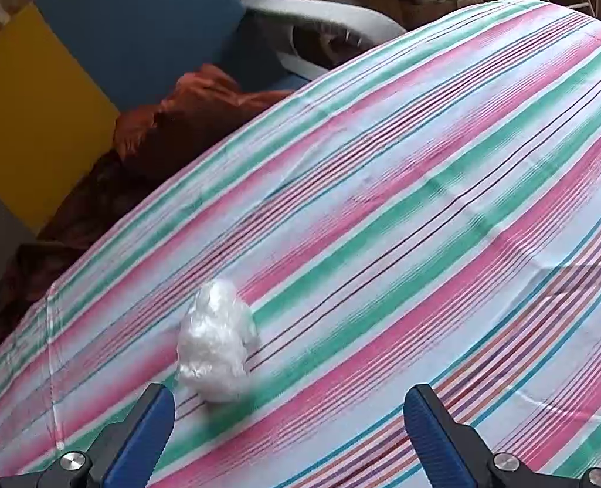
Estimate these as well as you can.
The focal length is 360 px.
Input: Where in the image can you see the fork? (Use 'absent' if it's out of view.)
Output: absent
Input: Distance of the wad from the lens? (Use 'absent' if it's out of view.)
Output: 18.6 cm.
